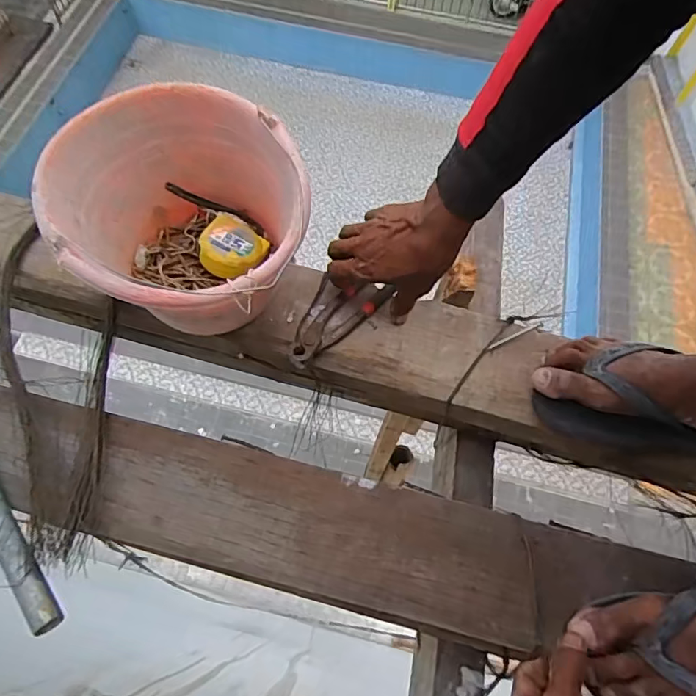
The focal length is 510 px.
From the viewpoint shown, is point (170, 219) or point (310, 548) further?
point (170, 219)

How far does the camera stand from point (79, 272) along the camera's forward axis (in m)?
0.413

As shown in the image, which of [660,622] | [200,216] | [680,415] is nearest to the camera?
[660,622]

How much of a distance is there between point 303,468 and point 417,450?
75.3 centimetres

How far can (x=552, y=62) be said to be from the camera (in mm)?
330

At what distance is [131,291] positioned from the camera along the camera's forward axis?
40.8 centimetres

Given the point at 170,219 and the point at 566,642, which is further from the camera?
the point at 170,219

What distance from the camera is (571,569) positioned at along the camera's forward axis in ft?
1.545

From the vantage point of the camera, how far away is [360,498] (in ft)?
1.621

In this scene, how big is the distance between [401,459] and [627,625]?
2.826 ft

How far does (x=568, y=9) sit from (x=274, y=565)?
0.479m

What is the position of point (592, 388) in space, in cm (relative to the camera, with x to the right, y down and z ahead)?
(23.3, 3.9, 48.8)

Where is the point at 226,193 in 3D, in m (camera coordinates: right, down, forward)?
(-0.139, -0.176, 0.583)

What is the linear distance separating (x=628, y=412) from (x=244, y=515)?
14.95 inches

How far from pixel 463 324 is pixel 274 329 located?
211 millimetres

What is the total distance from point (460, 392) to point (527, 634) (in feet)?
0.747

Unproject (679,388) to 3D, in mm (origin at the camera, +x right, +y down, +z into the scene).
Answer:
(300, 37, 462)

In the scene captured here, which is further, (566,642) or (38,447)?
(38,447)

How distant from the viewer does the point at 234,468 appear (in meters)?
0.507

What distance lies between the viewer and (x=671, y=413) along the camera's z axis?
1.554 ft

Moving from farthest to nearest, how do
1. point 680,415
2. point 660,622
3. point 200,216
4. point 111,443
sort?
point 200,216 → point 111,443 → point 680,415 → point 660,622

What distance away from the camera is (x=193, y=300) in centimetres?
40.9

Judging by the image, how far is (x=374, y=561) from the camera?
47.0cm
